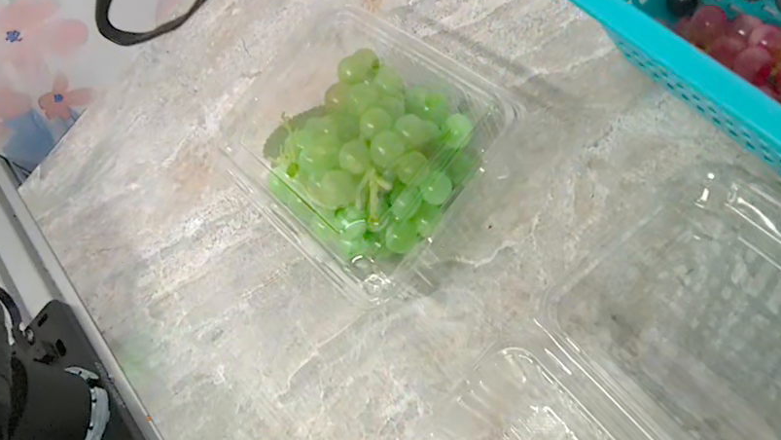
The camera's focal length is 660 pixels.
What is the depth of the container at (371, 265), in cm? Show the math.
Actual span ≈ 17.0 cm
Opposite edges: (302, 250), (423, 42)
Apparent span = √((423 − 302)² + (250 − 42)²) = 241 px
Depth = focal length × actual span ÷ apparent span = 660 × 17.0 ÷ 241 = 46.6 cm
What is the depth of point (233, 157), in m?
0.525
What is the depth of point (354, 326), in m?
0.421
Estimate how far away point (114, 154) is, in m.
0.587
